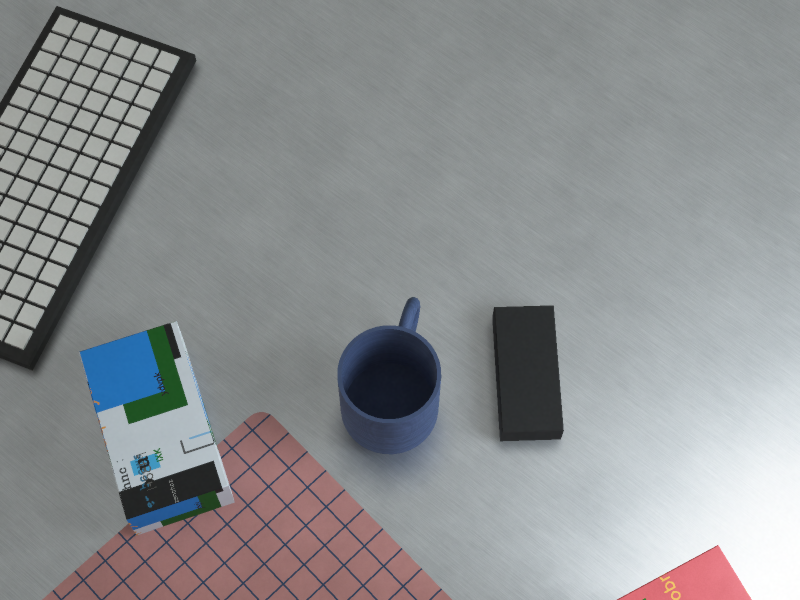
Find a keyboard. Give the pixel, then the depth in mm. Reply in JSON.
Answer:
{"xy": [71, 161], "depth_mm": 1192}

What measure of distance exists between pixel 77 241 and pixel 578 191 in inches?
15.95

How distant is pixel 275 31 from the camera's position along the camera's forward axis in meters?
1.261

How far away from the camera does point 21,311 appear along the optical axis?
114.1 centimetres

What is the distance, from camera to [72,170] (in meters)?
1.189

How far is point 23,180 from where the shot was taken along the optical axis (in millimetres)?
1185

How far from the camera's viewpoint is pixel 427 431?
1106 mm

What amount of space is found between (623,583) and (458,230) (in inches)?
12.16

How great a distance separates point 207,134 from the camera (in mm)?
1222

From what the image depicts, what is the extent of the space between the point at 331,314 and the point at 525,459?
0.625 feet

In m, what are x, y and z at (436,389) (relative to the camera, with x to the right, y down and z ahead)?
(0.026, 0.064, 1.055)

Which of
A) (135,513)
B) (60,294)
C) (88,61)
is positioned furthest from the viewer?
(88,61)

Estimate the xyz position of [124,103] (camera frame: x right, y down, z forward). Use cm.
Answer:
(-22.7, -16.2, 121.3)

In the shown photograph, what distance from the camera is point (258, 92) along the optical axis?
1.237 meters

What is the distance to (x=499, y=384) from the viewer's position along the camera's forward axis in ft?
3.652

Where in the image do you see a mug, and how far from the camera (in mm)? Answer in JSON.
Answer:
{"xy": [390, 385], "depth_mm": 1132}

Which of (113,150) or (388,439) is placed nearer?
(388,439)

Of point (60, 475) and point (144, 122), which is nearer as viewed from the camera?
point (60, 475)

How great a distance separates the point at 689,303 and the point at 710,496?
0.157 m
